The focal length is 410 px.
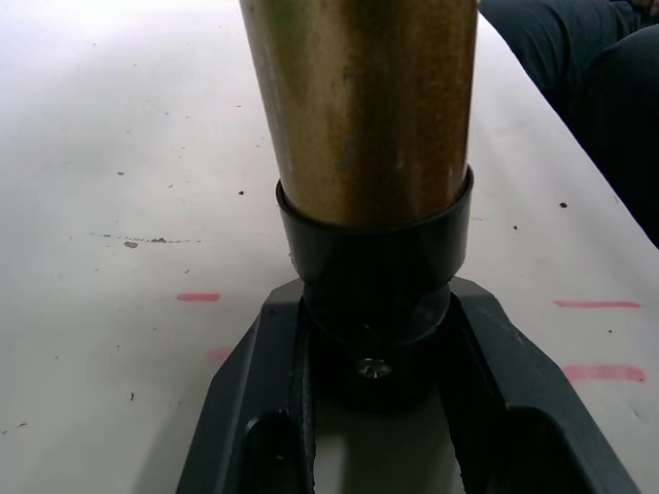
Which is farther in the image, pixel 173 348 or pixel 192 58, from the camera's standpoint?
pixel 192 58

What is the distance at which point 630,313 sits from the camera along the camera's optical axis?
10.4cm

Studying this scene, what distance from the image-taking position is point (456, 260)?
66 millimetres

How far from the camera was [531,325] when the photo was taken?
101 mm

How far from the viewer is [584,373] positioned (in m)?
0.092

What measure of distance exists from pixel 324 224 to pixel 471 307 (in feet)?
0.107

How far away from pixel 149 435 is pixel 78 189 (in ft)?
0.312

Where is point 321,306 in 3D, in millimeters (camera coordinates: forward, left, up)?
(70, 1, -11)

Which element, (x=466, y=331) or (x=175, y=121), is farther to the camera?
(x=175, y=121)

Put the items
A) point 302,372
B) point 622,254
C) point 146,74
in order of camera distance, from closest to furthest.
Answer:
point 302,372 → point 622,254 → point 146,74

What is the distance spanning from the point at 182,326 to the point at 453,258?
0.069m

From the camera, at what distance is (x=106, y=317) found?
102 millimetres

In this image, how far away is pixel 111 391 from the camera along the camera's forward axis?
0.289 feet

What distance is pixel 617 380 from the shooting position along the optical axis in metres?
0.091

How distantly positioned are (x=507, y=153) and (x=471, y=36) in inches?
4.57

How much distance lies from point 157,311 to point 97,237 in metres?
0.038

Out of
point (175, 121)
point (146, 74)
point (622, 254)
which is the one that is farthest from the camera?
point (146, 74)

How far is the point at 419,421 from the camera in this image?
0.270 ft

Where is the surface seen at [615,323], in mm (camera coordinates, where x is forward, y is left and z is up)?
(102, -74, -21)

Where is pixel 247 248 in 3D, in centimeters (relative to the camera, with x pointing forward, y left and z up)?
(11.9, 2.4, -0.1)

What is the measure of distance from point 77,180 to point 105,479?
0.105m

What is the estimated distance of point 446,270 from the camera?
65 mm
